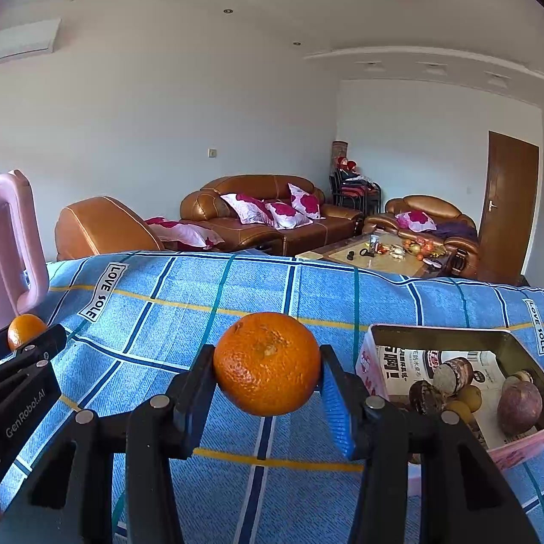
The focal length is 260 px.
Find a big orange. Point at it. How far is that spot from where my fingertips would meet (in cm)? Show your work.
Where the fingertips would meet: pixel (266, 355), depth ~ 12.9 cm
Big orange: pixel (267, 359), depth ~ 9.3 cm
Forward = object depth - fingertip depth = 9.3 - 12.9 = -3.6 cm
Right of the fingertips ~ 0.0 cm
Down from the fingertips ~ -0.8 cm
Total distance = sqrt(forward**2 + right**2 + down**2) = sqrt((-3.6)**2 + 0.0**2 + (-0.8)**2) = 3.7 cm
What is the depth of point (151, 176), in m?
2.05
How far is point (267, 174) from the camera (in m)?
3.06
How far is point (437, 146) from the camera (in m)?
2.90
